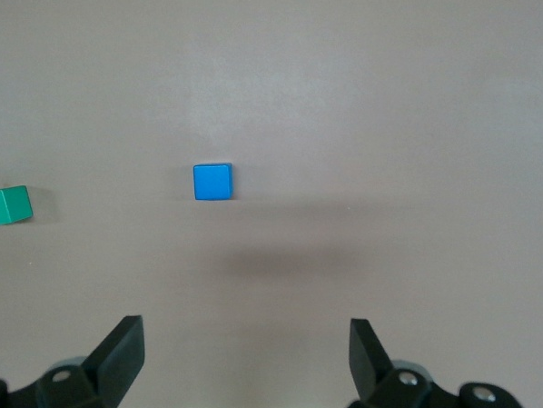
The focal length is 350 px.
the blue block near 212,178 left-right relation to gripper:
left
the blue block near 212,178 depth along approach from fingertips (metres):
0.34
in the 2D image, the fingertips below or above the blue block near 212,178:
below
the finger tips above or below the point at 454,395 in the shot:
above
